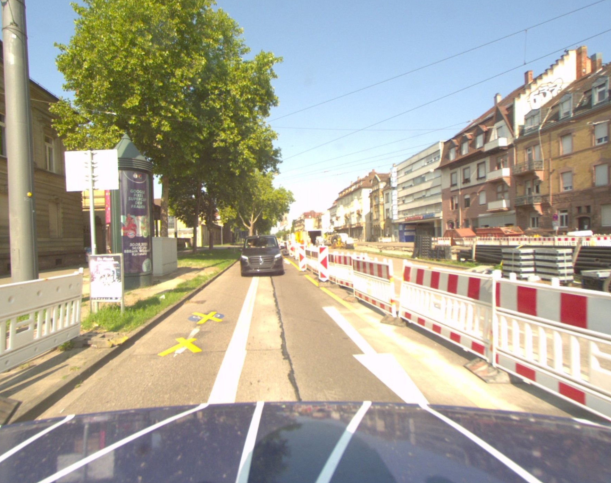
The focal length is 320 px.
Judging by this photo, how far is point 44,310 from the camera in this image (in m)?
3.37

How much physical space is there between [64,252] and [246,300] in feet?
50.0

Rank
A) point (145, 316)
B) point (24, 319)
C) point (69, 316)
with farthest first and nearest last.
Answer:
point (145, 316) → point (69, 316) → point (24, 319)

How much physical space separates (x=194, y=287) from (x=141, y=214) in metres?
3.07

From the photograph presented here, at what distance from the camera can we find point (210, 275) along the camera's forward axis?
14.0 metres

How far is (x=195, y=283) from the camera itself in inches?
447

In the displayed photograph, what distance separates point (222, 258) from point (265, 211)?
167 ft

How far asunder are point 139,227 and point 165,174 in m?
9.39

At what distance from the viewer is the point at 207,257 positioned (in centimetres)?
2624

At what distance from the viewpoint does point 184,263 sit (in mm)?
19812

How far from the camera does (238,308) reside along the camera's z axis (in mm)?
7813

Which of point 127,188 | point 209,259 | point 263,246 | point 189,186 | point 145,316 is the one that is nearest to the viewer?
point 145,316

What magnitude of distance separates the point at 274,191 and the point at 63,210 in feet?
183

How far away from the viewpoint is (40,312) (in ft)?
10.9

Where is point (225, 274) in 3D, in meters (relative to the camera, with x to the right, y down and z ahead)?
(-4.57, 1.72, 15.82)

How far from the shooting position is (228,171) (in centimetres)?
2037

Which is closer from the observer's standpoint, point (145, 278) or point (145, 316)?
point (145, 316)

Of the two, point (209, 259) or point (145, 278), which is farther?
point (209, 259)

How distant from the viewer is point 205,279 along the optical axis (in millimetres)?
12691

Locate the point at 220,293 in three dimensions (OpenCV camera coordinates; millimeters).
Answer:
(-3072, 1716, 10013)

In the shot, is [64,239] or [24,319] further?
[64,239]

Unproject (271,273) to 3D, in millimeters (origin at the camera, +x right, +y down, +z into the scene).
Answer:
(-2183, 1630, 15908)

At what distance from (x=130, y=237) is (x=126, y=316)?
4753 millimetres
